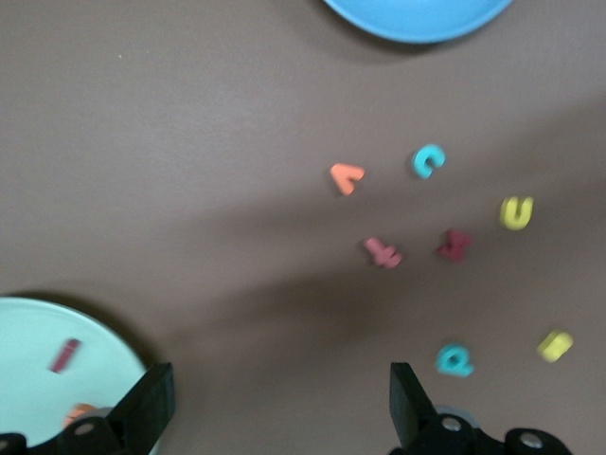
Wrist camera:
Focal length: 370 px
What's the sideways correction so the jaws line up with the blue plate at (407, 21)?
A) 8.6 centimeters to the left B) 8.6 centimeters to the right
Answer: B) 8.6 centimeters to the right
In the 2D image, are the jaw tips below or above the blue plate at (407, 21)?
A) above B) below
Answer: B) below
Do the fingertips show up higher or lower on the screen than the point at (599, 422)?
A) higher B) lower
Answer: A) higher
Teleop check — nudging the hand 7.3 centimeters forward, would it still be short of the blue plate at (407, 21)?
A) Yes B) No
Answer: A) Yes
